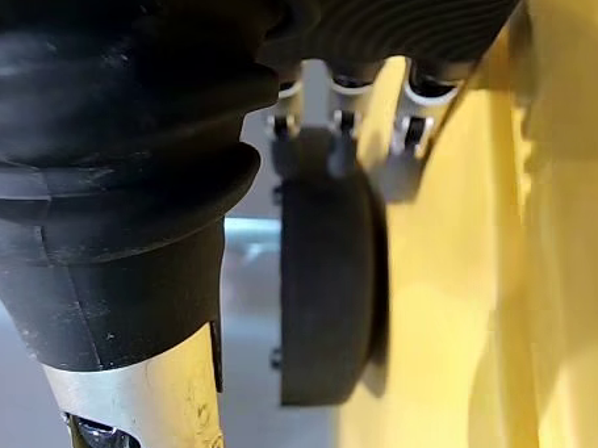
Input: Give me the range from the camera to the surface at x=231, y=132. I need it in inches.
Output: approx. 2.5 in
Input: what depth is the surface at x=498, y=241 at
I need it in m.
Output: approx. 0.113 m
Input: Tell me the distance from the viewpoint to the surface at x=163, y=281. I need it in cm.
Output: approx. 6.7 cm
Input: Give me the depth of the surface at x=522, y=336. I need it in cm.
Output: approx. 10.7 cm
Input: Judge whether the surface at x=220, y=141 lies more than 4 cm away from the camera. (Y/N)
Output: Y
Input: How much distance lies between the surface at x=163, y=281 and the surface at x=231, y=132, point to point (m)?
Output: approx. 0.028 m
